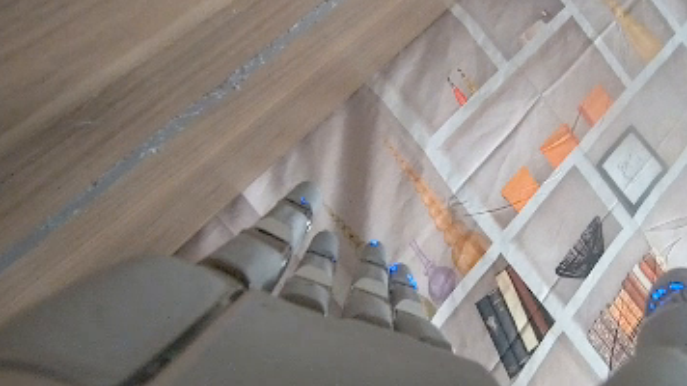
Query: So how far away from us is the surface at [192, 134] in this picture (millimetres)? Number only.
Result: 317
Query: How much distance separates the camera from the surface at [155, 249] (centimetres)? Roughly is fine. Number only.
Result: 46
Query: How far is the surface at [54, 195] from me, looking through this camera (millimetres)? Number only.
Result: 253
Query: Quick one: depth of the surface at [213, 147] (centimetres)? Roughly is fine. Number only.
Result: 36
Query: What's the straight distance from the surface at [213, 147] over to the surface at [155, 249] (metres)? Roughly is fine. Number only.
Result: 0.15
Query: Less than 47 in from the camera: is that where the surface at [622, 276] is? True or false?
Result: true
